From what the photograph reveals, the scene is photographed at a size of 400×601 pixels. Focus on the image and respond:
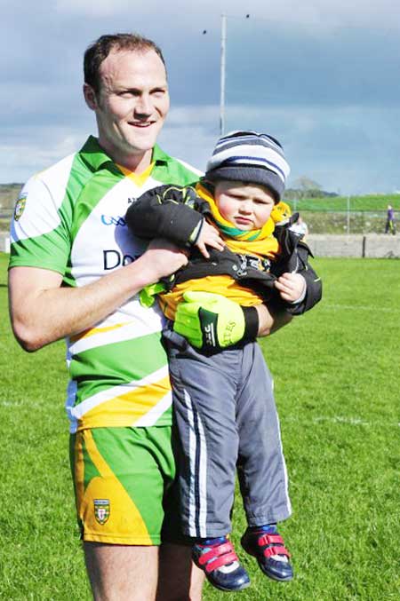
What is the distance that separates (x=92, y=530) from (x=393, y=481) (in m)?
4.20

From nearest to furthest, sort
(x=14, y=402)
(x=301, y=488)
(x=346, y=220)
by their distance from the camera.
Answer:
1. (x=301, y=488)
2. (x=14, y=402)
3. (x=346, y=220)

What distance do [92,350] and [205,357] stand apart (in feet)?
1.23

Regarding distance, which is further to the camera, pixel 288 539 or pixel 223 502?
pixel 288 539

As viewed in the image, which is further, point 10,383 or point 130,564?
point 10,383

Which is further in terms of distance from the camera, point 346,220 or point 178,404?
point 346,220

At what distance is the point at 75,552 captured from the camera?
5090 millimetres

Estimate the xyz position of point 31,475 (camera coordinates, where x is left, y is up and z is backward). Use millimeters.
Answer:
(1333, -1386, -6414)

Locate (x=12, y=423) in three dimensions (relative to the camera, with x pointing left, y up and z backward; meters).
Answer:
(1.81, -1.18, -7.82)

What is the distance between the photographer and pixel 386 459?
6816mm

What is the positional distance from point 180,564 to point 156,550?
1.08 ft

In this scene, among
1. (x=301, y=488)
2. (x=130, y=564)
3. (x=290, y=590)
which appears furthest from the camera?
(x=301, y=488)

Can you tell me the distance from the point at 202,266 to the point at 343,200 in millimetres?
57545

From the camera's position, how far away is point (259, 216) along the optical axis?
2766 mm

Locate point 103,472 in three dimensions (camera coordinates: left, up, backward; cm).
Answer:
(31, -56, -262)

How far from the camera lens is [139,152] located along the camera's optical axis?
274 centimetres

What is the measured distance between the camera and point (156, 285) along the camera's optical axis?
2.68 meters

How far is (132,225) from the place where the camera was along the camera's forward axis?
2.63m

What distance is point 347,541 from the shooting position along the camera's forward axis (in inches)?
205

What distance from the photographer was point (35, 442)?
23.8 feet

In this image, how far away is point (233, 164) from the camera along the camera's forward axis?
2.73m

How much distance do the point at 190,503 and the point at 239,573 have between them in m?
0.27

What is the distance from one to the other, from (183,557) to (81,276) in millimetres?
1109
